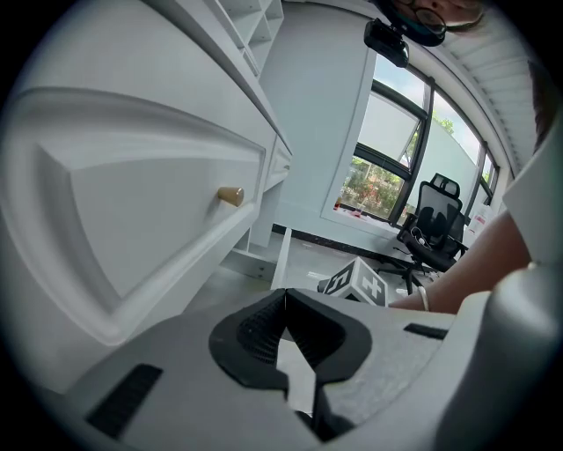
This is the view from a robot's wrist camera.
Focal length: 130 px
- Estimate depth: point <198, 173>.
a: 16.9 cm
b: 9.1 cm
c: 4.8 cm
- b
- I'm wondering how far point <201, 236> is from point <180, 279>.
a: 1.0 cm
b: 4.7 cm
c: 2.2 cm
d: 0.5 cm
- b
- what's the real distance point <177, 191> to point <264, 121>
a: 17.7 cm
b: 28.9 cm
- a
